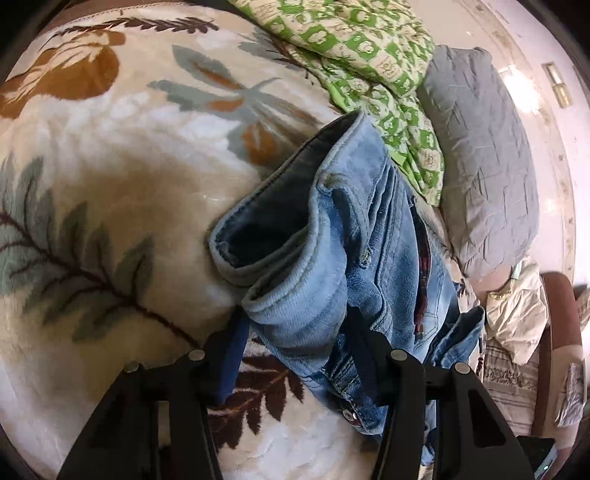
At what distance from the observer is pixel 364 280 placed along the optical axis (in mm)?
110

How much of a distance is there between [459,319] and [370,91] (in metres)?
0.34

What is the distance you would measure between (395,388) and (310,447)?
0.11 meters

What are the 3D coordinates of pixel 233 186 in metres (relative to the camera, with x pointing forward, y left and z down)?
(0.126, 0.035, -0.040)

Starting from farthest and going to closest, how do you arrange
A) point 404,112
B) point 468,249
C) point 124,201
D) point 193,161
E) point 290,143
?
point 468,249 → point 404,112 → point 290,143 → point 193,161 → point 124,201

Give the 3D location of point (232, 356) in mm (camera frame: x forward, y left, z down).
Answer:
(80, 24, 40)

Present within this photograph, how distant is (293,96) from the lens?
0.20 metres

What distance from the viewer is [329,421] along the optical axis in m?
0.13

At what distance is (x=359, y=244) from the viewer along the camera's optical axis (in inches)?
3.87

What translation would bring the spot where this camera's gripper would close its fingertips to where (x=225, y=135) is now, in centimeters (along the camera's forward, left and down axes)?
(0.4, 4.6, -11.6)

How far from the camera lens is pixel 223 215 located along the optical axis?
4.58 inches

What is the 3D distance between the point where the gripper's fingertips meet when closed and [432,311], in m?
0.15

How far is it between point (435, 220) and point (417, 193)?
0.08m

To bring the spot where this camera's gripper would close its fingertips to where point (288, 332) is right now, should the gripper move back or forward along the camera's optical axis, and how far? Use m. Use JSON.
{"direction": "back", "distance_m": 0.041}

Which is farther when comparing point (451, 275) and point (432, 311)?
point (451, 275)

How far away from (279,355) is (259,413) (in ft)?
0.14

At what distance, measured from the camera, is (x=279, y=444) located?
0.10 metres

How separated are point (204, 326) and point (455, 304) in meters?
0.28

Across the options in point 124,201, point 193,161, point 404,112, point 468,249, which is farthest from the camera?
point 468,249

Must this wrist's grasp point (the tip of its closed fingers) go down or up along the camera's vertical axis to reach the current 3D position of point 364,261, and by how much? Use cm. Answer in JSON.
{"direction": "up", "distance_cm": 3.1}

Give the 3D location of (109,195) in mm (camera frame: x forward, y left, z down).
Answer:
(79, 89, -28)

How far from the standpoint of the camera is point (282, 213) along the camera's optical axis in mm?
126

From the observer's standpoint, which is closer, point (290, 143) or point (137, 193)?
point (137, 193)

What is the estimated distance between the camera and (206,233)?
10.9 cm

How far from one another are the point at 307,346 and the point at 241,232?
67 mm

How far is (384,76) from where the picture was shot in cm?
23.6

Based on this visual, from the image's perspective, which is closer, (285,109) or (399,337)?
(399,337)
